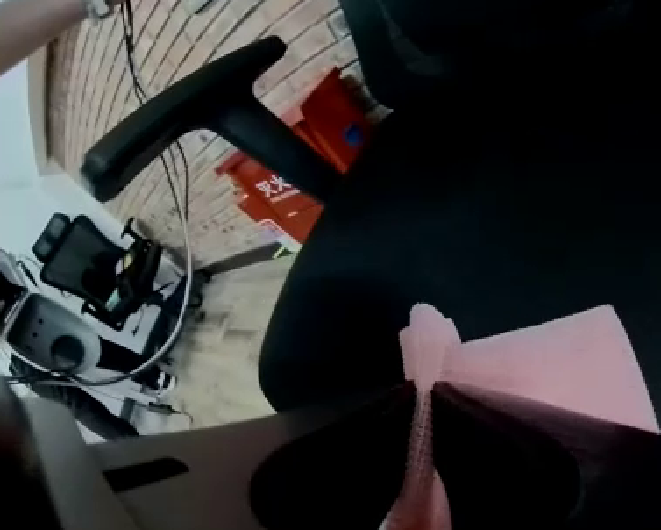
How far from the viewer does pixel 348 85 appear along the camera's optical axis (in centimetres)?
58.5

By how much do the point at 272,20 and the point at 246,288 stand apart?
4.372 ft

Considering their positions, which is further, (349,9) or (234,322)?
(234,322)

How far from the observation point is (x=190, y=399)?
4.780ft

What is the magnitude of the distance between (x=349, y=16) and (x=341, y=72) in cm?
28.4

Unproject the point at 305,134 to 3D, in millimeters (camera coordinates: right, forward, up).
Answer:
(-60, 519, 261)

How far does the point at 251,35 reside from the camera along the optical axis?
0.572 meters

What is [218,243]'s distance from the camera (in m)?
1.662

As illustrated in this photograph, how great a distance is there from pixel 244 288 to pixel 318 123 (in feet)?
4.186

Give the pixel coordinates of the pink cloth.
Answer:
(560,369)

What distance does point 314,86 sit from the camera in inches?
20.22

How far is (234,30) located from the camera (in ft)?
1.882

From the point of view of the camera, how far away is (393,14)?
0.277 m

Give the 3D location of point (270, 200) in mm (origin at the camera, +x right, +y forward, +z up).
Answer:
(-172, 764, 177)

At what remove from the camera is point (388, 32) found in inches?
11.82

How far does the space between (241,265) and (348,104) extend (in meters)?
1.421

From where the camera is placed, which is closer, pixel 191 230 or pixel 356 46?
pixel 356 46

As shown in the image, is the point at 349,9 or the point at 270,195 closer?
the point at 349,9
